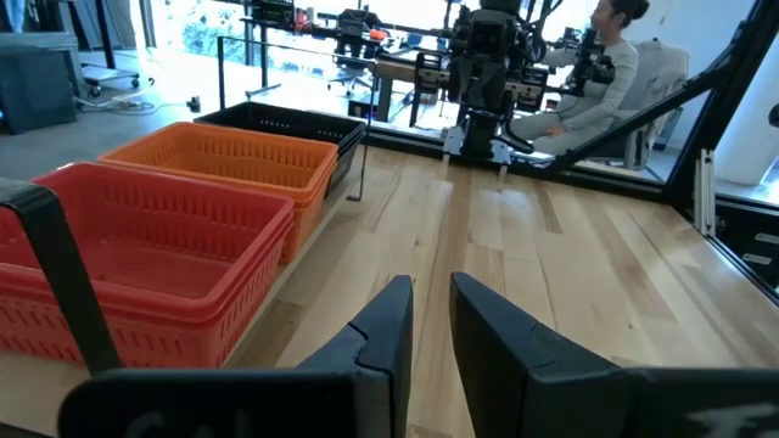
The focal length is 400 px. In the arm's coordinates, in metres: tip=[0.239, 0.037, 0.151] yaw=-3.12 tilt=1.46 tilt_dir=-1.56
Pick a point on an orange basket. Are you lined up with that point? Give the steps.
Orange basket: at (282, 164)
Where the gripper would land if it went straight down: below the picture
Offset right in the picture ≈ -0.106 m
Offset up in the picture ≈ 0.265 m
Picture right, in the arm's axes = (cos(yaw), sin(yaw)) = (cos(-3.12), sin(-3.12)) = (-1.000, -0.022)
Picture up, in the arm's axes = (-sin(yaw), cos(yaw)) = (0.022, -1.000)
Move = offset right · picture right + offset up · picture up = -0.106 · (-1.000, -0.022) + 0.265 · (0.022, -1.000) = (0.112, -0.263) m
New position = tip + move = (0.239, 0.037) + (0.112, -0.263) = (0.351, -0.226) m
Length of the move = √(0.112² + (-0.263)²) = 0.286 m
Lined up (within 0.02 m)? 0.286 ≥ 0.02, so no
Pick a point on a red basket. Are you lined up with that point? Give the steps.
Red basket: at (179, 236)
Where the gripper would land if it went straight down: below the picture
Offset right in the picture ≈ -0.156 m
Offset up in the picture ≈ 0.162 m
Picture right, in the arm's axes = (cos(yaw), sin(yaw)) = (cos(-3.12), sin(-3.12)) = (-1.000, -0.022)
Picture up, in the arm's axes = (-sin(yaw), cos(yaw)) = (0.022, -1.000)
Move = offset right · picture right + offset up · picture up = -0.156 · (-1.000, -0.022) + 0.162 · (0.022, -1.000) = (0.160, -0.159) m
New position = tip + move = (0.239, 0.037) + (0.160, -0.159) = (0.399, -0.122) m
Length of the move = √(0.160² + (-0.159)²) = 0.226 m
Lined up (within 0.02 m)? 0.226 ≥ 0.02, so no
